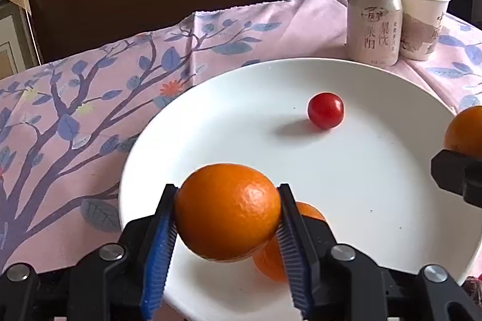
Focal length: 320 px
Is the white plate at (365, 170) closer to the right or left edge of the photo? Format: JSON -> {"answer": "right"}
If the robot was trying to centre the white plate at (365, 170), did its aim overshoot to the left? Format: JSON -> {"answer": "yes"}
